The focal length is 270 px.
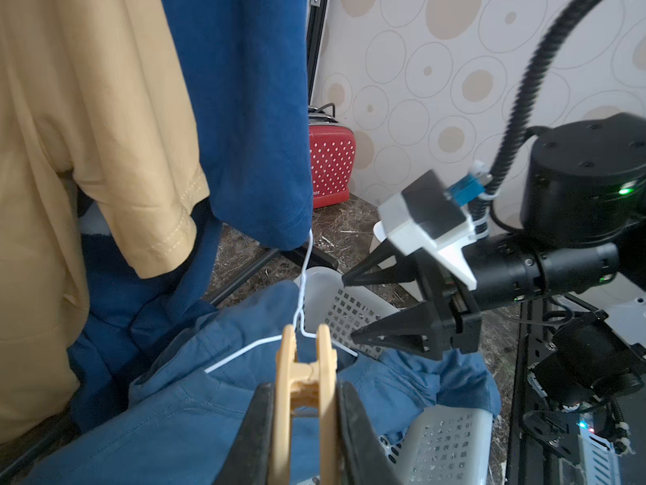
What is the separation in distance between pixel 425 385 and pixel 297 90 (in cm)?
33.8

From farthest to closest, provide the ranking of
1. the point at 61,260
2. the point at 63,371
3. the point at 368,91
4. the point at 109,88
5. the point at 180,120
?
1. the point at 368,91
2. the point at 63,371
3. the point at 61,260
4. the point at 180,120
5. the point at 109,88

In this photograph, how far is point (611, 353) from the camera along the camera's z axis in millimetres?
373

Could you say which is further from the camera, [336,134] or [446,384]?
[336,134]

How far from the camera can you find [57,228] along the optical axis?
16.1 centimetres

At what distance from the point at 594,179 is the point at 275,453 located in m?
0.215

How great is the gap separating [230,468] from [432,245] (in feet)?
0.537

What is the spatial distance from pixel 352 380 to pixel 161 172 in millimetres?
275

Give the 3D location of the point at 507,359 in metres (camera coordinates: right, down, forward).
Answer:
(0.323, 0.194, 0.503)

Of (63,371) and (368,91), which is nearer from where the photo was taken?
(63,371)

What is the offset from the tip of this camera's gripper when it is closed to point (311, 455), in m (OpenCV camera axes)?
(-0.006, 0.141, 0.166)

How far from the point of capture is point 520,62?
1.869 ft

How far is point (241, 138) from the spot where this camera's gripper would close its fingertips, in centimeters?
12.9

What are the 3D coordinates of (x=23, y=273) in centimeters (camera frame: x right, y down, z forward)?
(-19.2, 1.9, 16.0)

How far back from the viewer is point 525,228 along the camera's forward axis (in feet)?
0.733

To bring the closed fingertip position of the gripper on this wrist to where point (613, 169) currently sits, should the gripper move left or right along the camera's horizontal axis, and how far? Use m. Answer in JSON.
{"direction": "right", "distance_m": 0.173}

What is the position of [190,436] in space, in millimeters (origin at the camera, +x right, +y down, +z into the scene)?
(-110, 150, 217)

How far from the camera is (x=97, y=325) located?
294 mm

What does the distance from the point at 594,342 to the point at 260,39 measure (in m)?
0.517

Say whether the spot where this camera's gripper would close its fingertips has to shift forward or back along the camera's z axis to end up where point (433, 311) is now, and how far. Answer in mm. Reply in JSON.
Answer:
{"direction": "forward", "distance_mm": 119}

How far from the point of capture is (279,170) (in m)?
0.151

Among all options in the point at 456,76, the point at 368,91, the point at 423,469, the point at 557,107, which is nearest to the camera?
the point at 423,469

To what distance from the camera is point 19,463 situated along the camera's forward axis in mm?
237

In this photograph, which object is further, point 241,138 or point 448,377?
point 448,377

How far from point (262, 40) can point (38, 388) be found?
0.320 m

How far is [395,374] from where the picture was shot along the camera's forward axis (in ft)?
1.027

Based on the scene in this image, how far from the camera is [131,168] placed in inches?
4.56
